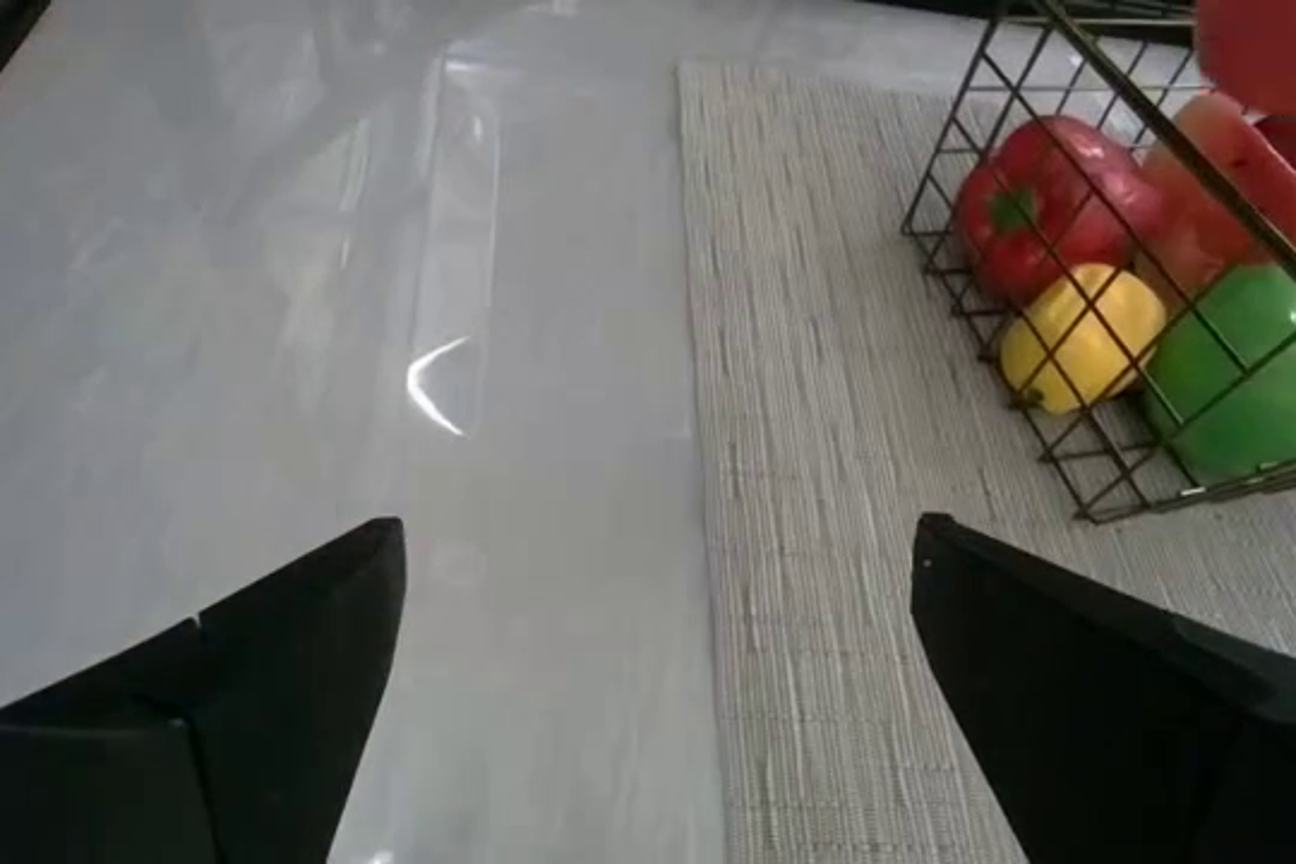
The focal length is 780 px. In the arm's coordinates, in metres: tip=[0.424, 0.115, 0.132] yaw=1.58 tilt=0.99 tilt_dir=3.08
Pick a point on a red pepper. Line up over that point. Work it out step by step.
Red pepper: pixel (1042, 202)
Going straight down, the gripper lands at: (583, 776)
Gap right in the image ≈ 0.182 m
Gap up in the image ≈ 0.213 m
Image right, in the arm's axes = (cos(yaw), sin(yaw)) = (cos(1.58), sin(1.58)) = (-0.009, 1.000)
Image up, in the arm's axes = (-sin(yaw), cos(yaw)) = (-1.000, -0.009)
Move = gap right × image right + gap up × image up = 0.182 × (-0.009, 1.000) + 0.213 × (-1.000, -0.009) = (-0.215, 0.180) m
Goal = tip + move = (0.424, 0.115) + (-0.215, 0.180) = (0.209, 0.295) m
Distance to move = √((-0.215)² + 0.180²) = 0.280 m
Lined up before the move (within 0.02 m)? 0.280 ≥ 0.02, so no
